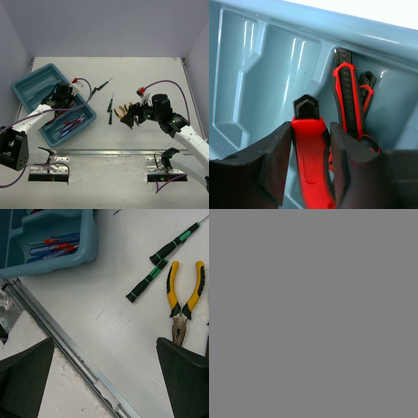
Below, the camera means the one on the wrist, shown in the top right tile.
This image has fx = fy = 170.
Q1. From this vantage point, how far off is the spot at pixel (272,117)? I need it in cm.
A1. about 32.0 cm

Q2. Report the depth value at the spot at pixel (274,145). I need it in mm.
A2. about 93 mm

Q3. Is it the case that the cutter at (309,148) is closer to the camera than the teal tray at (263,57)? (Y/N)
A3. Y

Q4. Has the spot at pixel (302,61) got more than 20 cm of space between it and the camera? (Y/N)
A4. Y

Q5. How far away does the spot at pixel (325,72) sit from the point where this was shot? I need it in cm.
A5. about 20.3 cm

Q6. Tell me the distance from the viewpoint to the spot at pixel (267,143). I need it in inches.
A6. about 3.7 in

